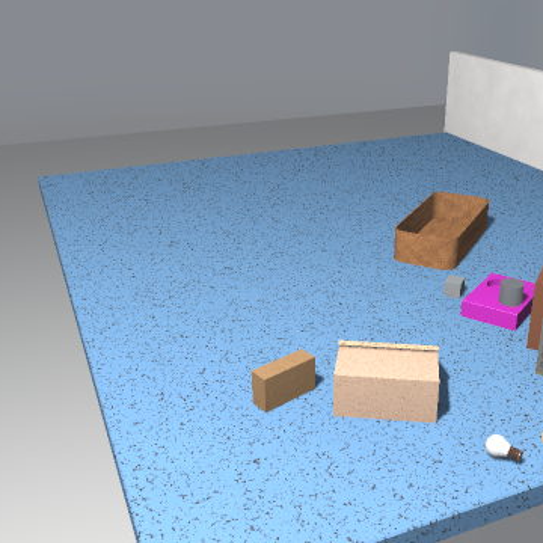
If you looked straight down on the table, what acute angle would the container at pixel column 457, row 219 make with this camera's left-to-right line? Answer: 60°
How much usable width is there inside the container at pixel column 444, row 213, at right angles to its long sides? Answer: 10.3 centimeters
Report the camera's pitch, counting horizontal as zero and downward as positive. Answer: 24°
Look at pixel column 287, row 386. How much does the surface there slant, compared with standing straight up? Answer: 0°
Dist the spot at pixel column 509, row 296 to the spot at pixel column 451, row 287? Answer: 10.3 centimeters
